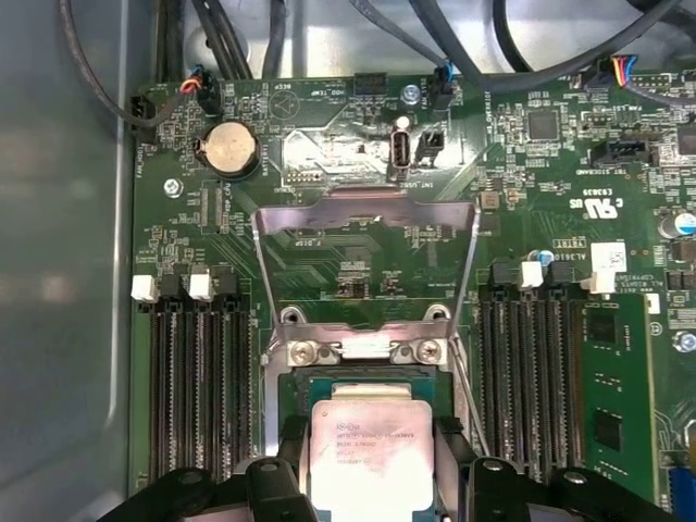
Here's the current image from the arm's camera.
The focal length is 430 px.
Input: Let me know the depth of the circuit board at column 218, row 251.
[A] 0.052 m
[B] 0.077 m
[C] 0.113 m
[D] 0.168 m
Output: [D]
Input: Let me know the depth of point column 183, row 111.
[A] 0.086 m
[B] 0.348 m
[C] 0.173 m
[D] 0.700 m
Output: [C]
Input: Let me know the depth of point column 293, row 88.
[A] 0.173 m
[B] 0.278 m
[C] 0.448 m
[D] 0.721 m
Output: [A]
